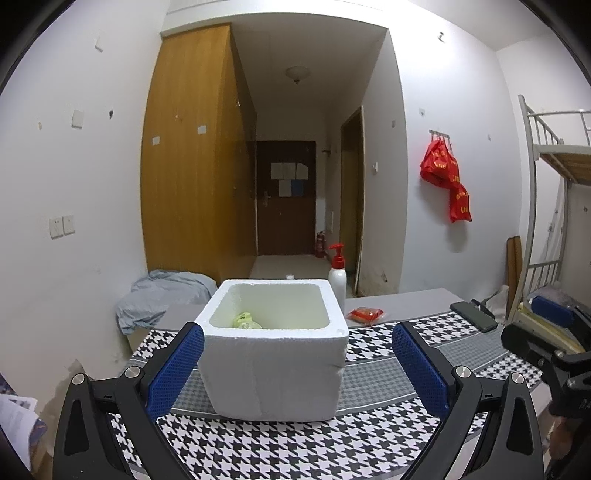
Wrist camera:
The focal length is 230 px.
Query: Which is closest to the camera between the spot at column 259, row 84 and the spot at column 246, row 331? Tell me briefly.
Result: Pretty sure it's the spot at column 246, row 331.
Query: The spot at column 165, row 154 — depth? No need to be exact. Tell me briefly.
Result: That's 50 inches.
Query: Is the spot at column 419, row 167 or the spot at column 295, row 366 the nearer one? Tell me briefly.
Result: The spot at column 295, row 366 is closer.
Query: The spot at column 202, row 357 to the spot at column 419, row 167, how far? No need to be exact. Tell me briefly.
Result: It's about 64 inches.
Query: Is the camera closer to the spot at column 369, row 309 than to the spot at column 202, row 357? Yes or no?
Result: no
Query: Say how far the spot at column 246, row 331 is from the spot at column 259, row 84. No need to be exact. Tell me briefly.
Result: Roughly 123 inches.
